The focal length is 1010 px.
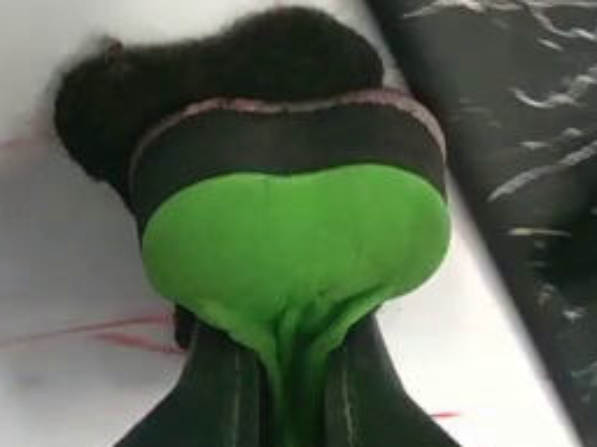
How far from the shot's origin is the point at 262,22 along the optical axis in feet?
0.363

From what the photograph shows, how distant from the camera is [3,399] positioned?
17.2 centimetres

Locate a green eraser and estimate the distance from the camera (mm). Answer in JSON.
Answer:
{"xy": [290, 236], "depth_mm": 112}

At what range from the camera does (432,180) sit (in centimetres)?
11.3

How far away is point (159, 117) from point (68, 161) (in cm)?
1.5

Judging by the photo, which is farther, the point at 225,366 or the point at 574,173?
the point at 574,173

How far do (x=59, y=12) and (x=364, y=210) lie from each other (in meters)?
0.039

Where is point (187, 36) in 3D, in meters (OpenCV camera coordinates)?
(-0.012, -0.021, 0.111)

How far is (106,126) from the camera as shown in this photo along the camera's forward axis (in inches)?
4.80

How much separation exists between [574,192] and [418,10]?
3.89 inches

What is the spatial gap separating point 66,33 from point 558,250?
0.308 meters

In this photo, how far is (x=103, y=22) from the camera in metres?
0.109

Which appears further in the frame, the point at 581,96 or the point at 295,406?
the point at 581,96

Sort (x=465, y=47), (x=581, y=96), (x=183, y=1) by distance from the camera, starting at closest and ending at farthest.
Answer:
(x=183, y=1) → (x=465, y=47) → (x=581, y=96)

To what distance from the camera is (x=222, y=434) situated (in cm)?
9.5

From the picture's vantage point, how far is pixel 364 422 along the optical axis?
99mm

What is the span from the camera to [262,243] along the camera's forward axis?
0.368ft

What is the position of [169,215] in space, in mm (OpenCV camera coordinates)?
(-14, -1, 112)
